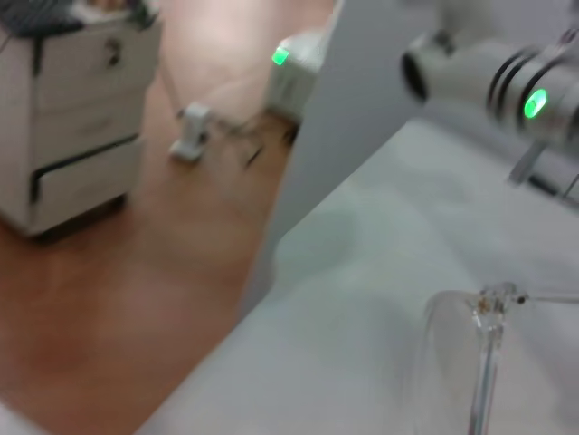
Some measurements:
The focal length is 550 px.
Operator: I want the one farther from the camera, pixel (111, 41) or pixel (515, 354).
Robot: pixel (111, 41)
Operator: Measure pixel (220, 232) to pixel (137, 333), straight line. (Unit: mm) Leave out the unit.
Robot: 445
Operator: Which is further off, pixel (35, 206) or pixel (521, 355)?
Robot: pixel (35, 206)
